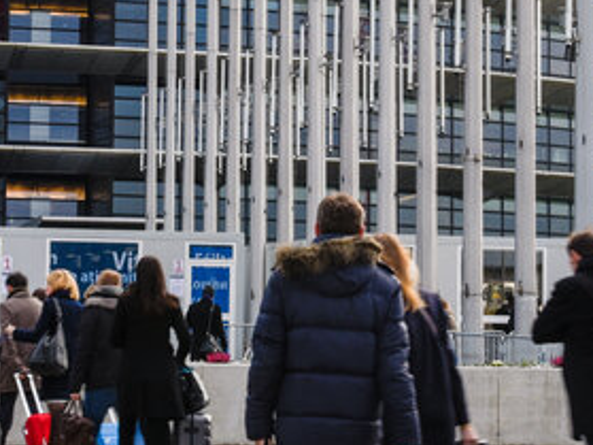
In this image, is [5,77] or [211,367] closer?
[211,367]

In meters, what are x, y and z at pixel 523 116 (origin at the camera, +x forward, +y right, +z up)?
(29.59, 3.69, 1.73)

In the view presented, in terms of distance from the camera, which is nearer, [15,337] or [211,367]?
[15,337]

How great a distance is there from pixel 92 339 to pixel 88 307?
31cm

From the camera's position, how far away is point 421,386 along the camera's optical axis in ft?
30.0

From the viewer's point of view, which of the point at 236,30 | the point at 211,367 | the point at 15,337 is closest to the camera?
the point at 15,337

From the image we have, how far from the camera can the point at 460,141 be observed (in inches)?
2647

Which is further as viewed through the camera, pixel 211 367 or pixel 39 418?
pixel 211 367

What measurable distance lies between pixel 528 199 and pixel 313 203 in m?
5.73

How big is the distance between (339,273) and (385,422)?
0.67 m

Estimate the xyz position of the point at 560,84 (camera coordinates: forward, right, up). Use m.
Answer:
(65.43, 9.45, 4.96)

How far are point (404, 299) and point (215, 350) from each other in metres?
18.1

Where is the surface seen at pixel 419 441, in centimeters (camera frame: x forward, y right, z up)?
(798, 53, -95)

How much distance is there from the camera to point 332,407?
7861 mm

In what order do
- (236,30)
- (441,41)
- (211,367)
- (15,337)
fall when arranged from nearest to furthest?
(15,337) → (211,367) → (236,30) → (441,41)

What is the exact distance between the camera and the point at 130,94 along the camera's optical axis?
65.0 meters

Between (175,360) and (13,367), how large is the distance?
430 cm

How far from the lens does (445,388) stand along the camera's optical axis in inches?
360

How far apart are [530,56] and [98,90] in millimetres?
35737

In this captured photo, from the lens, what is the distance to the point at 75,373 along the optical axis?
15166mm

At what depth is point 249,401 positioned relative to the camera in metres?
7.95

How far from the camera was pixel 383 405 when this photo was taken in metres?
8.06

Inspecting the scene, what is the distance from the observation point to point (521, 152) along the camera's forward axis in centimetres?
2893
